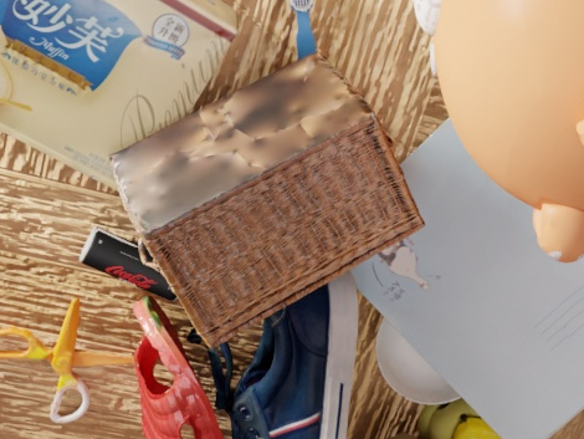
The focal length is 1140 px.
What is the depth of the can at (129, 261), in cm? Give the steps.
Edge pixels: (80, 256), (175, 298)
True span ≈ 8.4 cm
Span in the image = √((175 − 80)² + (298 − 256)²) = 104 px
Depth = focal length × true span / span in the image = 1140 × 8.4 / 104 = 92.1 cm
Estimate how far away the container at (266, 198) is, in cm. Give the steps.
Edge pixels: (148, 254), (380, 122)
True span ≈ 19.3 cm
Span in the image = √((380 − 148)² + (254 − 122)²) = 267 px
Depth = focal length × true span / span in the image = 1140 × 19.3 / 267 = 82.4 cm
